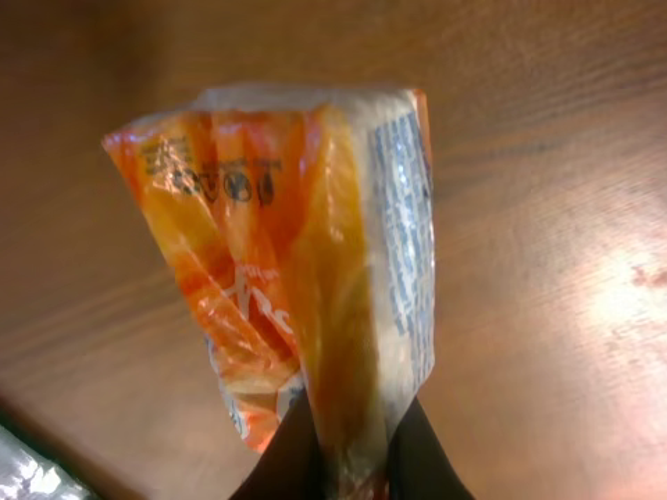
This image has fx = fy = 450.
How far away does pixel (521,300) sit from the point where this was shot? A rough figure will do. Reply in plain English. 23 cm or so.
How far away does pixel (70,168) sit from the point where this was shot? A rough figure will do. Reply in plain English. 23 cm or so.
How far away does pixel (13,247) sit from the point where this was shot? A rough figure will do. Reply in plain English. 25 cm or so.
